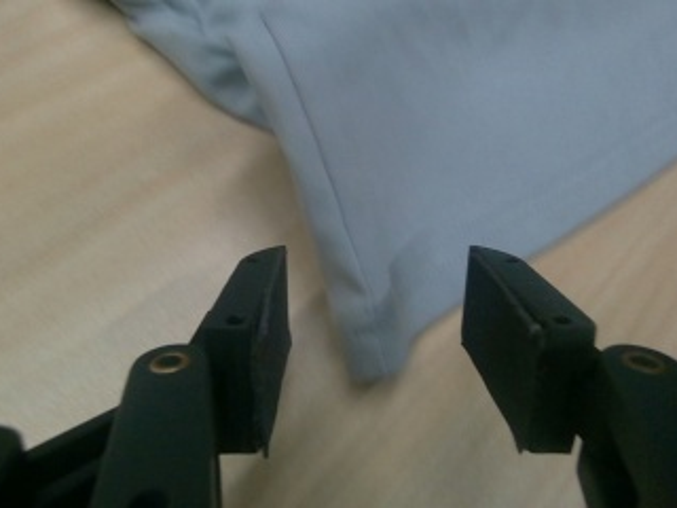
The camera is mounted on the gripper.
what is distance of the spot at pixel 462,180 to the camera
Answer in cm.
Approximately 14.8cm.
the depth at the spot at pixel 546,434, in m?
About 0.071m from the camera.
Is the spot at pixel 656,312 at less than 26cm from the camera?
Yes
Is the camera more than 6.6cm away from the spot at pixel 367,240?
Yes
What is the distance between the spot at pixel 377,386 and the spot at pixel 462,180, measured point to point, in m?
About 0.070m apart.
